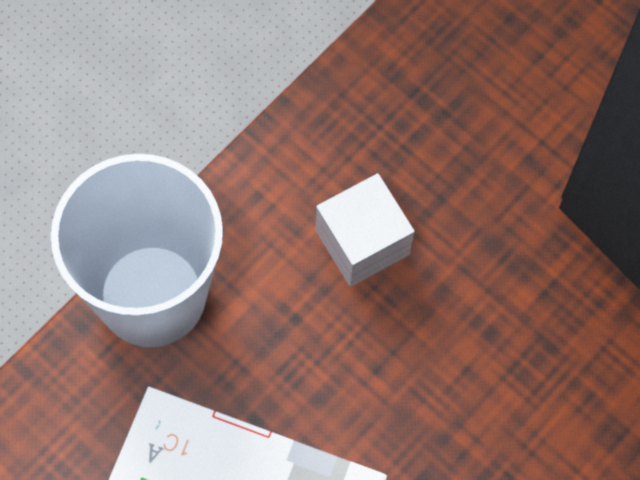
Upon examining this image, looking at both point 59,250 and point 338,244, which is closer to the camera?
point 59,250

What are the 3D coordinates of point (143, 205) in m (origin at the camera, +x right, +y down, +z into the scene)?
(-0.090, -0.018, 0.869)

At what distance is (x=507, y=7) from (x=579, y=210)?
0.135 metres

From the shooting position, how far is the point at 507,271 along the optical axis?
91.4 cm

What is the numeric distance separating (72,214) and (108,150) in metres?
1.083

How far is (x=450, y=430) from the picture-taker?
2.902 feet

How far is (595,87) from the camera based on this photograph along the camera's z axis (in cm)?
95.2

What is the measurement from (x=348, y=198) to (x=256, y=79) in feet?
3.497

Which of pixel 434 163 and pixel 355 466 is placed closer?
pixel 355 466

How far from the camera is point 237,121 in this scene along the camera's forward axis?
1.920 metres

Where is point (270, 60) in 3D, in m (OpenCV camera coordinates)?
(-0.056, -0.204, 1.946)

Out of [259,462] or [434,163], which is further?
[434,163]

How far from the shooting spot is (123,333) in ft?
2.843

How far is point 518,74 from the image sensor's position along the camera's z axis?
0.954 m

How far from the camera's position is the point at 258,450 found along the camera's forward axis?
85.4 centimetres

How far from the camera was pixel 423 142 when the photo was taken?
0.939m

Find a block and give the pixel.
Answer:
[364, 230]

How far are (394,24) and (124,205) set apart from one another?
201 mm
